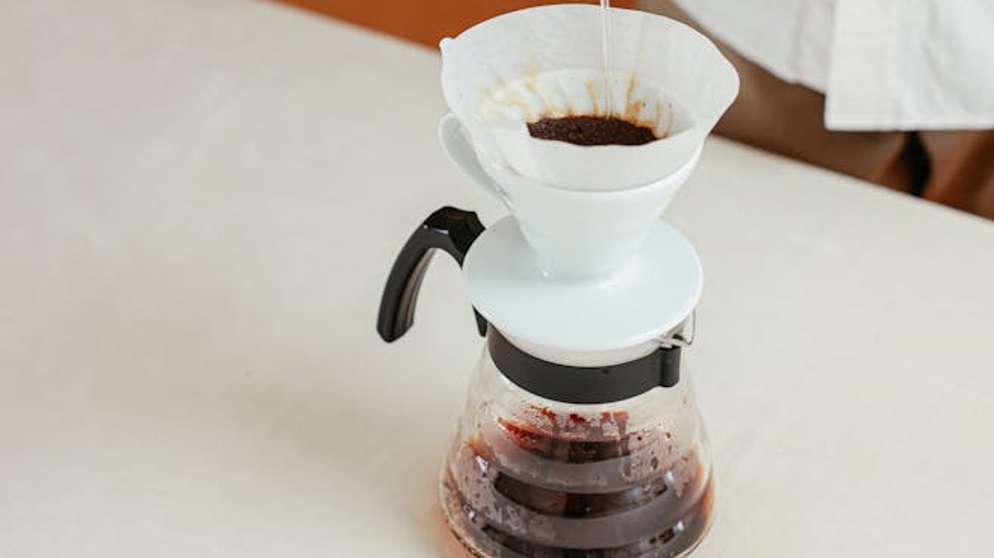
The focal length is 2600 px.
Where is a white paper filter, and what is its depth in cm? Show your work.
Pixel: (574, 82)
Edges: (441, 86), (734, 96)
Apparent size = √((734 − 441)² + (96 − 86)²) = 293 px
True size ≈ 12.2 cm
Distance from the camera = focal length × true size ÷ apparent size = 2600 × 12.2 ÷ 293 = 108.3 cm
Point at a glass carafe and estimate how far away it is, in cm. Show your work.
Pixel: (577, 480)
Edges: (441, 474), (710, 490)
Apparent size = √((710 − 441)² + (490 − 474)²) = 269 px
True size ≈ 11.2 cm
Distance from the camera = focal length × true size ÷ apparent size = 2600 × 11.2 ÷ 269 = 108.3 cm
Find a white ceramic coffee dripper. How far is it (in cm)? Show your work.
Pixel: (571, 212)
Edges: (448, 155), (645, 236)
Apparent size = √((645 − 448)² + (236 − 155)²) = 213 px
True size ≈ 8.5 cm
Distance from the camera = focal length × true size ÷ apparent size = 2600 × 8.5 ÷ 213 = 103.8 cm
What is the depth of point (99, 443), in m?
1.144
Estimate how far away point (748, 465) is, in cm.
115.1
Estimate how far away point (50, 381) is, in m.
1.178
